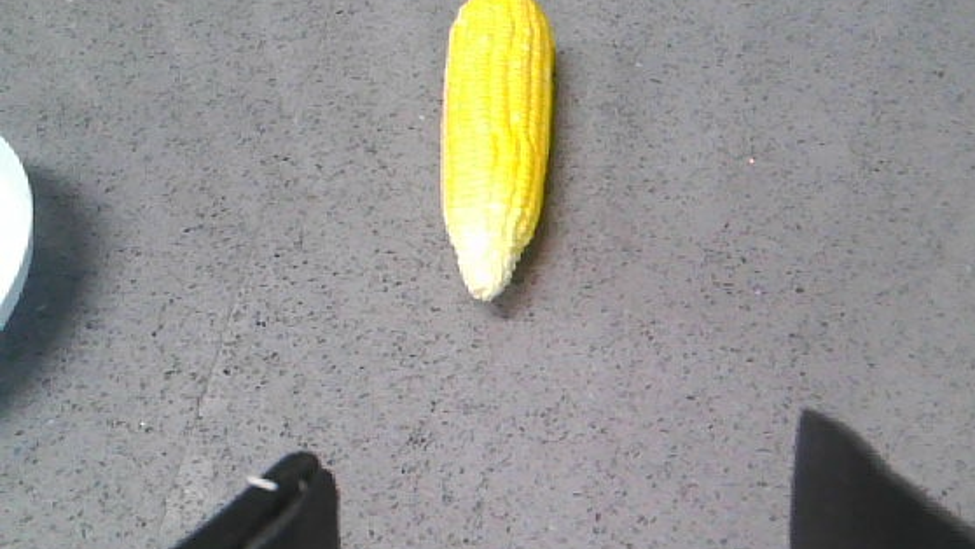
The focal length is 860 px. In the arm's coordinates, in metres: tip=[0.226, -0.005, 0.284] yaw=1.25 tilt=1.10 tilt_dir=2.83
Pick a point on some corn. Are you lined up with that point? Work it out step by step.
Corn: pixel (498, 51)
Where the gripper would land if lowered vertically: below the picture
Gap right in the picture ≈ -0.032 m
Gap up in the picture ≈ 0.286 m
Picture right, in the arm's axes = (cos(yaw), sin(yaw)) = (cos(1.25), sin(1.25)) = (0.315, 0.949)
Picture up, in the arm's axes = (-sin(yaw), cos(yaw)) = (-0.949, 0.315)
Move = gap right × picture right + gap up × picture up = -0.032 × (0.315, 0.949) + 0.286 × (-0.949, 0.315) = (-0.281, 0.060) m
Target = tip + move = (0.226, -0.005) + (-0.281, 0.060) = (-0.055, 0.055) m
Distance to move = √((-0.281)² + 0.060²) = 0.287 m
Lined up (within 0.02 m)? 0.287 ≥ 0.02, so no
